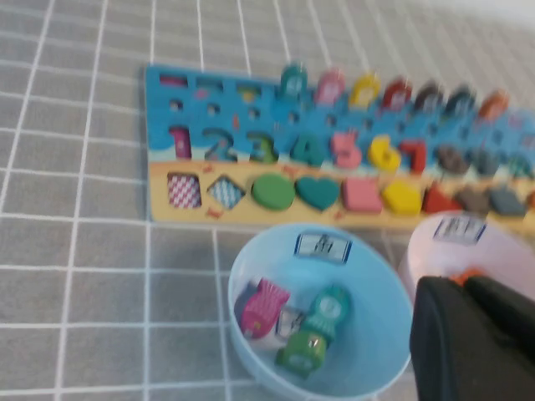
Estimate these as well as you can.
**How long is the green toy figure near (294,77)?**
0.036 meters.

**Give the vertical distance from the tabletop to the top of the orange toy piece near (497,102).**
0.034 meters.

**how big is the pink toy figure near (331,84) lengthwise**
0.037 meters.

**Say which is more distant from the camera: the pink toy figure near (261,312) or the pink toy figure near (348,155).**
The pink toy figure near (348,155).

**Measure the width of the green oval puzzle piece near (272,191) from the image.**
0.034 meters.

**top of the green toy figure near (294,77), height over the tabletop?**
0.035 meters.

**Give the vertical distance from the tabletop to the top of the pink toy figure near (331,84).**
0.033 meters.

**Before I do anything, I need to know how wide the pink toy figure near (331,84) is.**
0.025 meters.

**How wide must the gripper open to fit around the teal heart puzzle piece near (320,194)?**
0.035 meters.

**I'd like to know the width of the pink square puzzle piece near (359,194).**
0.032 meters.

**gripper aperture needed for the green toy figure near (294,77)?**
0.025 meters.

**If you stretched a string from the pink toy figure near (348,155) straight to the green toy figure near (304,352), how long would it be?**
0.209 meters.

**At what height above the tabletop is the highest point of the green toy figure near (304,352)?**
0.043 meters.

